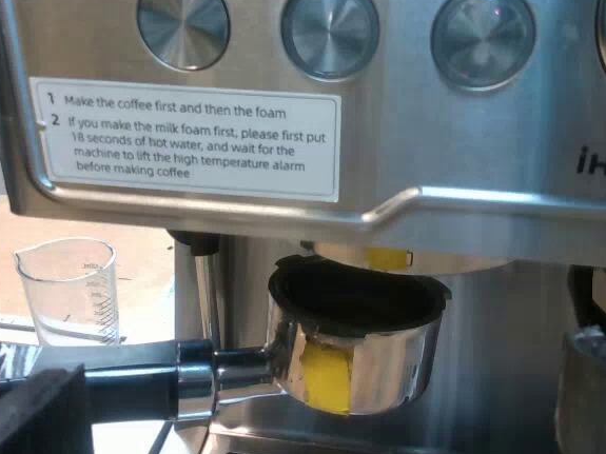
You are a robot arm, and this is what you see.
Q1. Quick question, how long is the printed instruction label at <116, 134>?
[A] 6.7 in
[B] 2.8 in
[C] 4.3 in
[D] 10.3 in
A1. B

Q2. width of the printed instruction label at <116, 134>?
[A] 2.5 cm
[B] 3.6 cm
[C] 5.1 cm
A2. A

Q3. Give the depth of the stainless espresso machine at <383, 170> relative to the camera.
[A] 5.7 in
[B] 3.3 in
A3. A

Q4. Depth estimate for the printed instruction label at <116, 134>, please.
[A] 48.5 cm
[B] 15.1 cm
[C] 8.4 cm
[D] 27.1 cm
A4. B

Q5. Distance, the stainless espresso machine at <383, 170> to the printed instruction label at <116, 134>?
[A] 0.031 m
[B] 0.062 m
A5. B

